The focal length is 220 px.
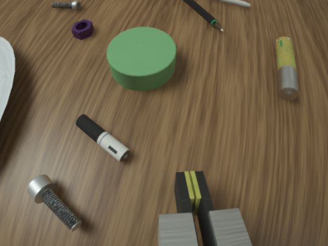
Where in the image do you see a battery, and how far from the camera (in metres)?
(103, 138), 0.139 metres

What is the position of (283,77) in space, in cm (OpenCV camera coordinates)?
(10.0, -3.9, 16.2)

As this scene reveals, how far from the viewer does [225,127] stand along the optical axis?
15.6 cm

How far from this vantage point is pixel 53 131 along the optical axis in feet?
0.499

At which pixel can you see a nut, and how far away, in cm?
(84, 32), 18.7 cm

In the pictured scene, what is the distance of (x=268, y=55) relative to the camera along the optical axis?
0.190 metres

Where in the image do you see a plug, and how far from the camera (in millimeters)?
(230, 0), 219 millimeters

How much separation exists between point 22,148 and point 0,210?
0.176 feet

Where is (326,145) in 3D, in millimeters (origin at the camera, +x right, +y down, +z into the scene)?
(142, 17, 152)

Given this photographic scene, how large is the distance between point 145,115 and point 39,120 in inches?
3.42

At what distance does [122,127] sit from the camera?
15.4cm

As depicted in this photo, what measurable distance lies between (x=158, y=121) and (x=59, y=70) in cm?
10.4

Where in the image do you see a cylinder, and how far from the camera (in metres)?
[142,58], 0.157 metres

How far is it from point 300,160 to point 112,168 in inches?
5.61

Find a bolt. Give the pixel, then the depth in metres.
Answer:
(44, 193), 0.119 metres

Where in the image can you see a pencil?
(194, 5)

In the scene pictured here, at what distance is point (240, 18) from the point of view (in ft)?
0.701

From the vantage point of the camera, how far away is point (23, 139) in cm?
14.8

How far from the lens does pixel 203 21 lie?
207mm

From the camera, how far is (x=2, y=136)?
5.85 inches
